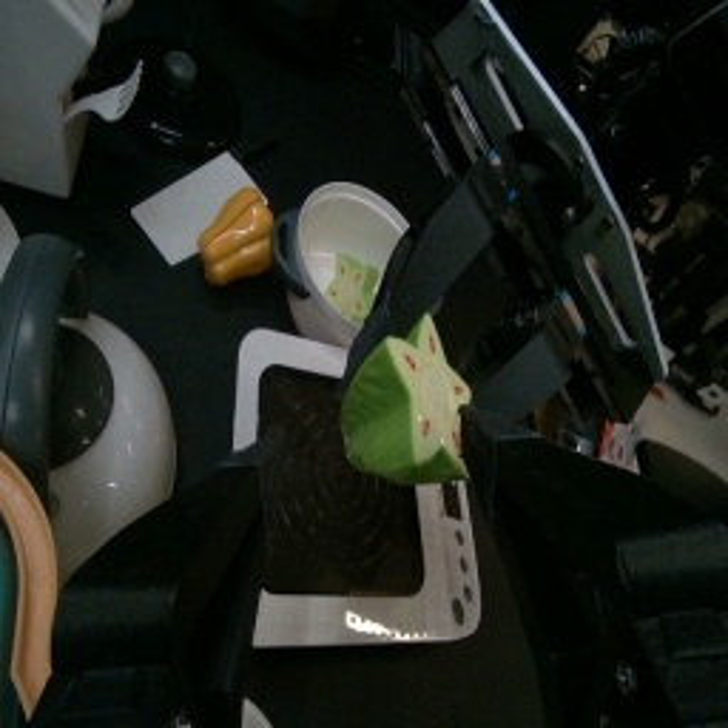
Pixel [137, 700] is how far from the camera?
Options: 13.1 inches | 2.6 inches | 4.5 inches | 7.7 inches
2.6 inches

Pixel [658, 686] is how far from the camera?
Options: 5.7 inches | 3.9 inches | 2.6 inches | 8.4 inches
2.6 inches

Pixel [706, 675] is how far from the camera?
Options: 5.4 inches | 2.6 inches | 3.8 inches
2.6 inches

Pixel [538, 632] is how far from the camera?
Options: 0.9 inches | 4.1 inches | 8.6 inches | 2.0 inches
4.1 inches

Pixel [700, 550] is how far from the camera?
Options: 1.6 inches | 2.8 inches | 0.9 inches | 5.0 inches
2.8 inches

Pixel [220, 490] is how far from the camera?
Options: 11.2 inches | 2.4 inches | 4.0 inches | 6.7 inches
4.0 inches

